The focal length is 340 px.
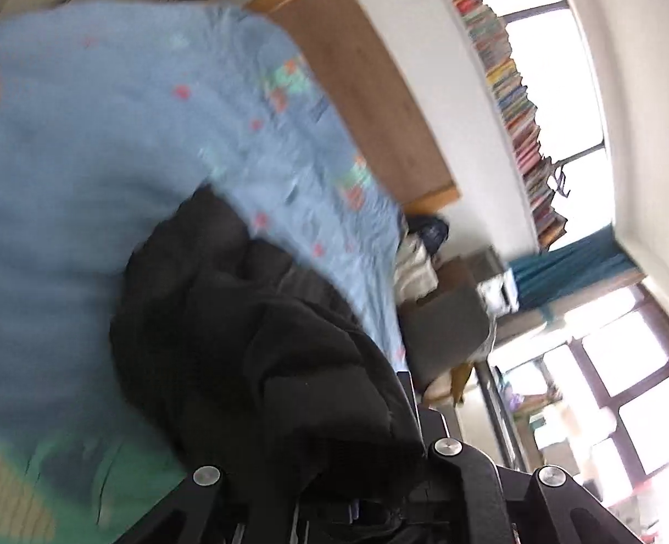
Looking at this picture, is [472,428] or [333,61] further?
[472,428]

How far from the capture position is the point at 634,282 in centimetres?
184.7

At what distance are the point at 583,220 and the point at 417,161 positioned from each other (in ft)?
5.263

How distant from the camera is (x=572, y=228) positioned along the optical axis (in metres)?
2.210

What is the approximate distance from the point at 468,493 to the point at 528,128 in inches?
85.96

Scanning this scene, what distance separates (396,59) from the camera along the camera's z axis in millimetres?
1480

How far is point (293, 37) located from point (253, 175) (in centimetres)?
112.3

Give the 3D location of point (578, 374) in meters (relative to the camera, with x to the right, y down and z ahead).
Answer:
(1.752, 0.734, 1.885)

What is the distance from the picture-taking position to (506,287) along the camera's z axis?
6.670 feet

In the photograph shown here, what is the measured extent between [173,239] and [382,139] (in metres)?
1.563

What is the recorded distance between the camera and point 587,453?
4.615ft

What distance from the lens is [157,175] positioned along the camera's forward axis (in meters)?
0.453

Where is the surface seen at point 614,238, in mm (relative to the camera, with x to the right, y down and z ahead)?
(2266, -322, 2033)

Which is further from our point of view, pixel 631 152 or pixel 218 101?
pixel 631 152

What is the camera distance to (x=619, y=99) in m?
1.367

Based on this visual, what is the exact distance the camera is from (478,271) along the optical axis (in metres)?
2.094

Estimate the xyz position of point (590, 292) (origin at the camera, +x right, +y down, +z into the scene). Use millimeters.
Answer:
(1933, 127, 2016)

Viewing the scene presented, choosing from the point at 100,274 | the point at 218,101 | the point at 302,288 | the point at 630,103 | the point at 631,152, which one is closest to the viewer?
the point at 100,274

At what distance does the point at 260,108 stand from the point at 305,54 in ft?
2.379

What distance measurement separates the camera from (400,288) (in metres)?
1.836

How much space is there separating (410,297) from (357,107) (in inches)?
43.23

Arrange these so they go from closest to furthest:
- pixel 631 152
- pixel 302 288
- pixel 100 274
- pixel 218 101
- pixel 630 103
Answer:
1. pixel 100 274
2. pixel 302 288
3. pixel 218 101
4. pixel 630 103
5. pixel 631 152

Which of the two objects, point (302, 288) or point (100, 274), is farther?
point (302, 288)
